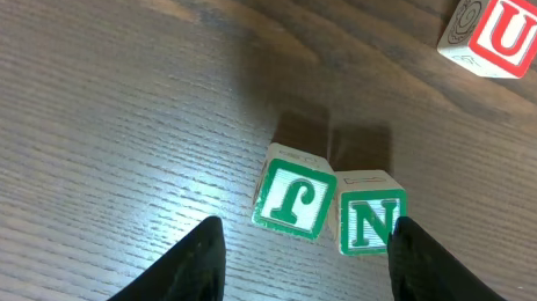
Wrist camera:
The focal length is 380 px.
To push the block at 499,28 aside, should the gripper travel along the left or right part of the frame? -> right
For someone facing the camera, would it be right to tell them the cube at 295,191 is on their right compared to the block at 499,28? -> yes
